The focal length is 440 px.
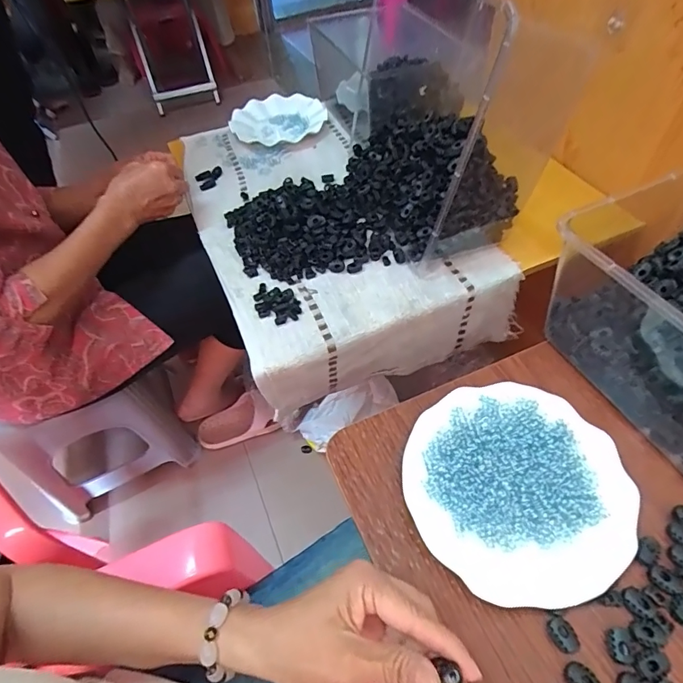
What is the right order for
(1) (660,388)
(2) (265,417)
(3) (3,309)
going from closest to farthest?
(1) (660,388) < (3) (3,309) < (2) (265,417)

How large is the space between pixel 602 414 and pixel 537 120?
1.672 ft

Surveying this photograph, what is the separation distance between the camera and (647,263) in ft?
1.549

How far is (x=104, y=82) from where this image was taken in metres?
1.803

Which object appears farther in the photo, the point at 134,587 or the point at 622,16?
the point at 622,16

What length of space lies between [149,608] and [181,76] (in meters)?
1.919

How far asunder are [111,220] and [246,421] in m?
0.526

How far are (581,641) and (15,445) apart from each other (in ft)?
2.736

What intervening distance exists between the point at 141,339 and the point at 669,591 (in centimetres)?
66.2

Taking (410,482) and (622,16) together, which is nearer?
(410,482)

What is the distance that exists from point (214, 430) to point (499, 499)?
0.742 metres

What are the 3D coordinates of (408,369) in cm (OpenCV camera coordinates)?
(10.1, 4.2, 65.6)

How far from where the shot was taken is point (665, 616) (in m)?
0.319

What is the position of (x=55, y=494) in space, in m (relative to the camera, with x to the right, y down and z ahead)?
(-0.539, 0.288, 0.824)

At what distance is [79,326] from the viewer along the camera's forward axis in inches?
24.79

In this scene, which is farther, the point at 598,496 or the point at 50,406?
the point at 50,406

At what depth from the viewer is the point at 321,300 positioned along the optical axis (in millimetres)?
573

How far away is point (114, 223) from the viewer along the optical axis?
1.921 ft

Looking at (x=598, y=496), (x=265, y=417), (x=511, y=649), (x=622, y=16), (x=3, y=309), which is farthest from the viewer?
(x=265, y=417)

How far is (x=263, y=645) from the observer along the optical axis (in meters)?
0.263

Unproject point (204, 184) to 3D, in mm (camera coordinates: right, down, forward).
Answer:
(-225, -258, 726)

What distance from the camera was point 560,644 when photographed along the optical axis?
0.313 meters

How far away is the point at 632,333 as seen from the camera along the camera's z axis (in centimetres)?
45.0
